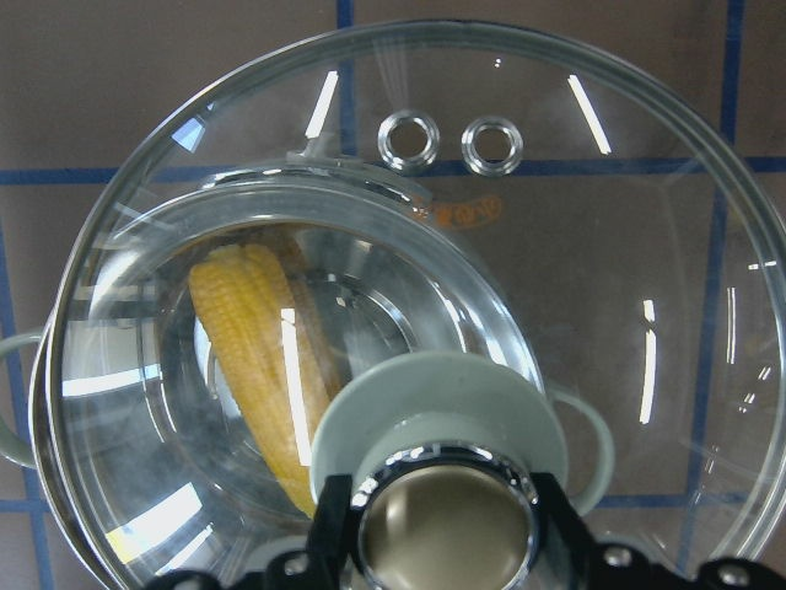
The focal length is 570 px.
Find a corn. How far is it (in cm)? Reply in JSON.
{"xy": [249, 314], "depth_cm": 25.9}
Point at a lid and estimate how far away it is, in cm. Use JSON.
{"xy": [489, 191], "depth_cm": 39.2}
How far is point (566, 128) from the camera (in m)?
0.375
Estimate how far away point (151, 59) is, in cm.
36.6
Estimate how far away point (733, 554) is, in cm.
19.3
